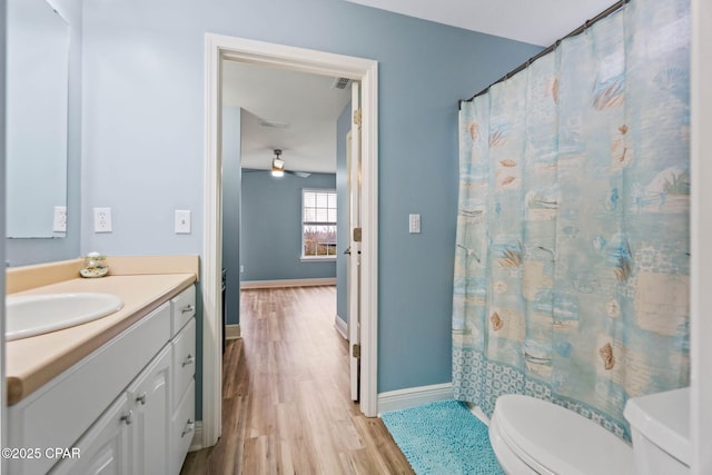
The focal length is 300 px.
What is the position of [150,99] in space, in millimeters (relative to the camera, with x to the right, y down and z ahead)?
(-996, -669, 1438)

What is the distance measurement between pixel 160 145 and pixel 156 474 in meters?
1.35

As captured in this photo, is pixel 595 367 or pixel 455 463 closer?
pixel 595 367

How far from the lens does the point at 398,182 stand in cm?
177

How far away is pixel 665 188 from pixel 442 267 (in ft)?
3.61

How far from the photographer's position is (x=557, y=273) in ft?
4.07

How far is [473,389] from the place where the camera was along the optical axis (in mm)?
1723

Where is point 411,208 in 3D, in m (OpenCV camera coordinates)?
(0.34, -0.18, 1.80)

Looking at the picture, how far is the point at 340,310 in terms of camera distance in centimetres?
335

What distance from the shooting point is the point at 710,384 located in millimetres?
541

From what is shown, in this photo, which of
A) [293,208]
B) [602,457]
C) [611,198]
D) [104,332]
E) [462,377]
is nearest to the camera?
[104,332]

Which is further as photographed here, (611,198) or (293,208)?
(293,208)

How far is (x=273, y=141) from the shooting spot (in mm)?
4211

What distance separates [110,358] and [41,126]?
1.13 metres

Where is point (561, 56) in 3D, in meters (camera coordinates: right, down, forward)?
(0.85, -0.75, 1.22)

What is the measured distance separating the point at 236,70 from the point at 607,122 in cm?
240

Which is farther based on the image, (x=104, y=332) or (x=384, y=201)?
(x=384, y=201)

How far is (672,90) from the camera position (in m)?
0.88

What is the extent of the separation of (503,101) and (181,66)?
1636 mm

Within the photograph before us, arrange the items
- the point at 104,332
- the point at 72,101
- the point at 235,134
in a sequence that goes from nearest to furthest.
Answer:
the point at 104,332 < the point at 72,101 < the point at 235,134

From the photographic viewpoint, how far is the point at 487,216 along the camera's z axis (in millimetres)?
1609

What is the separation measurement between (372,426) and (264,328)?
2.15 meters

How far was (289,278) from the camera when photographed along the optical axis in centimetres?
622
